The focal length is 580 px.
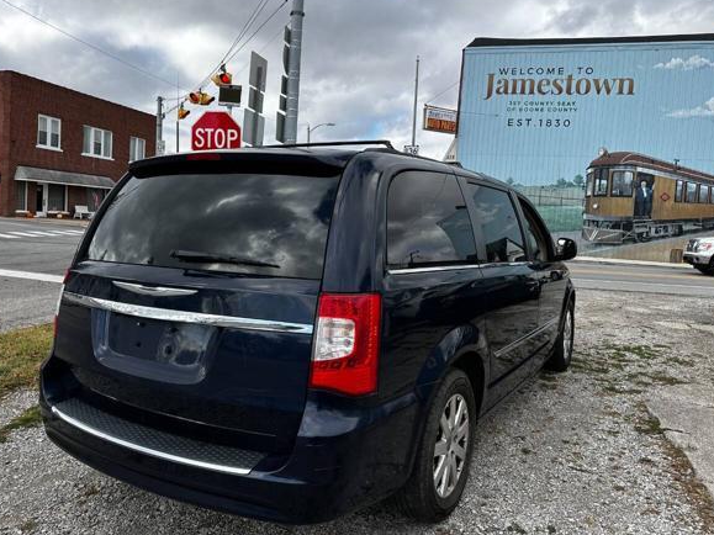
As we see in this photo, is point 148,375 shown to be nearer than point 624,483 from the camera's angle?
Yes

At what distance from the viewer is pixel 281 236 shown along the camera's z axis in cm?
229

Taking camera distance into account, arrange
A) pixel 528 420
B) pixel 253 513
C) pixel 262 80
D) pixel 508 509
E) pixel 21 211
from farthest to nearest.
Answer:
pixel 21 211, pixel 262 80, pixel 528 420, pixel 508 509, pixel 253 513

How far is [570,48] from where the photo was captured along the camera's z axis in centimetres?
2416

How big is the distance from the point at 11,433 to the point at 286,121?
231 inches

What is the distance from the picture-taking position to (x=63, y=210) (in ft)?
112

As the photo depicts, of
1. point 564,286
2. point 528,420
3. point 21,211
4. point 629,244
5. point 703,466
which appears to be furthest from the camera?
point 21,211

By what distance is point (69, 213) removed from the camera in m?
34.2

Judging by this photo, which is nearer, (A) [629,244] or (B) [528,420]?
(B) [528,420]

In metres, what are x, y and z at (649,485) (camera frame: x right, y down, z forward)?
(1.64, 1.22, 3.26)

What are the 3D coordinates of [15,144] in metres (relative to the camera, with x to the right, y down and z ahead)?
(-17.94, -6.45, 30.25)

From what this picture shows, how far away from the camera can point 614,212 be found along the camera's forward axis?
23.4 metres

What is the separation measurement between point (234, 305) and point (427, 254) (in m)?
0.94

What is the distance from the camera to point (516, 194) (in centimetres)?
438

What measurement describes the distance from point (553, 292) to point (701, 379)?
202 cm

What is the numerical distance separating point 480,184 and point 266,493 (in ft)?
7.47

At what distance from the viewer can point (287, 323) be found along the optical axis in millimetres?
2132

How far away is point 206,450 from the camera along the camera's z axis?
224 cm

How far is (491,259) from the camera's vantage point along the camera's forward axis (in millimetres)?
3376

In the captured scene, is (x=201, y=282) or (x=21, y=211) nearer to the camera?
(x=201, y=282)

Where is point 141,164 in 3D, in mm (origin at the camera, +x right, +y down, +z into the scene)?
(-1078, -514, 2878)

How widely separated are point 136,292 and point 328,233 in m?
0.85

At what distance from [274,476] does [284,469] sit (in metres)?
0.04
